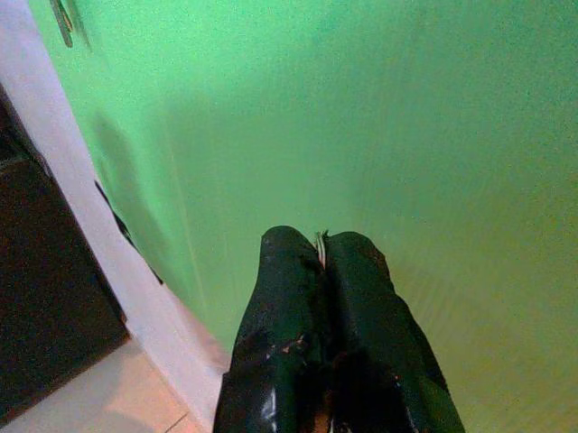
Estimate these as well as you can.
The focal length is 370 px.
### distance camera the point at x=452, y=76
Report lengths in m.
About 0.070m.

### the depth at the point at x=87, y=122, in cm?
About 28.1cm.

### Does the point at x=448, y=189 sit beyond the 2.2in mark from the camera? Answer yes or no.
Yes.

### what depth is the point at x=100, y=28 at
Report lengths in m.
About 0.181m.

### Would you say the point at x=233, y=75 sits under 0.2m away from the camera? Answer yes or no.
Yes.

